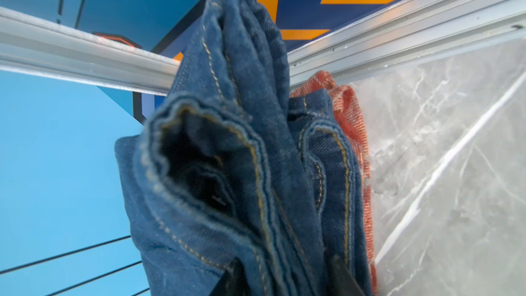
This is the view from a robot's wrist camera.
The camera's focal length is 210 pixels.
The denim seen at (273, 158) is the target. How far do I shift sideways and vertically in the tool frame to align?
0.004 m to the left, 0.047 m up
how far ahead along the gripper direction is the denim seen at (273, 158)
0.012 m
